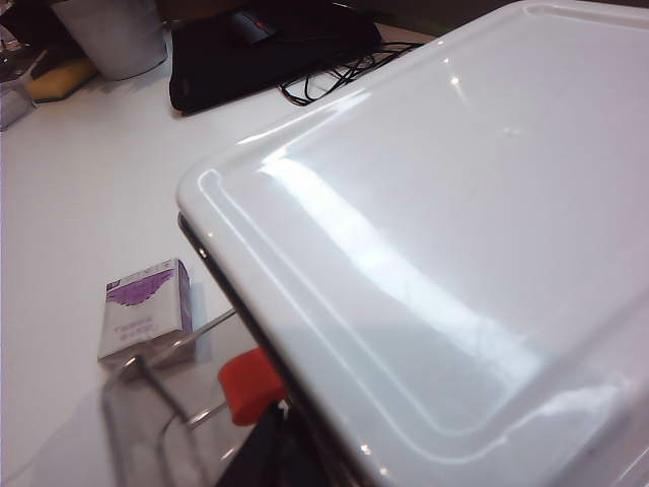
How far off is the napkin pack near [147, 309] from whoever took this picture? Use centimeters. About 29.3 cm.
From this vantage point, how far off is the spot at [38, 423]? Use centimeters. About 28.8 cm.
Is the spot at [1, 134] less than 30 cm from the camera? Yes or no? No.
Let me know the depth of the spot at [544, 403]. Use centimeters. About 7.3 cm.
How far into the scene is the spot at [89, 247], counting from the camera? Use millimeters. About 422 mm.
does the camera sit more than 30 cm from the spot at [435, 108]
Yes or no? No.
